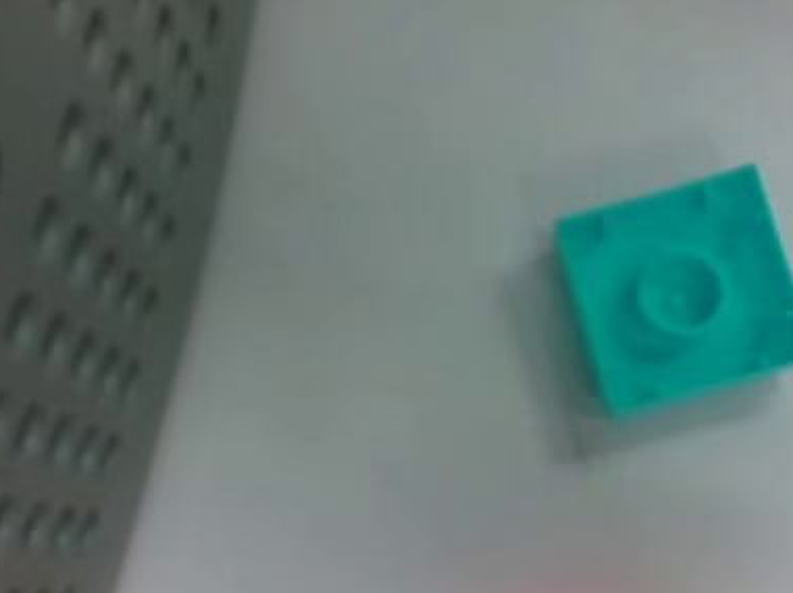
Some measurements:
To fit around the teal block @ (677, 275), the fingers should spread 32mm.
